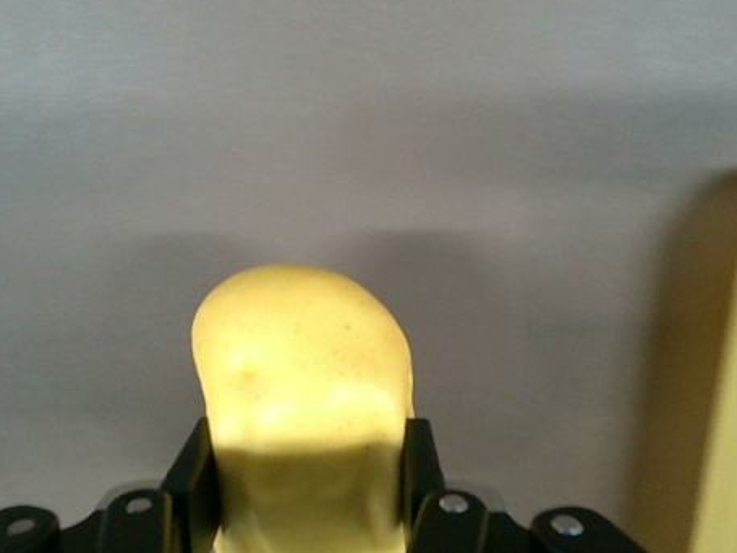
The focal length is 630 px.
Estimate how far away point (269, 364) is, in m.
0.140
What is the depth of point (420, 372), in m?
0.228
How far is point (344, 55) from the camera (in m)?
0.206
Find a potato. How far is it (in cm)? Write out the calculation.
Position in the image: (303, 446)
Edges: (212, 453), (405, 431)
Apparent size = √((405 − 212)² + (453 − 431)²) = 194 px
True size ≈ 4.5 cm
Distance from the camera = focal length × true size / apparent size = 630 × 4.5 / 194 = 14.6 cm
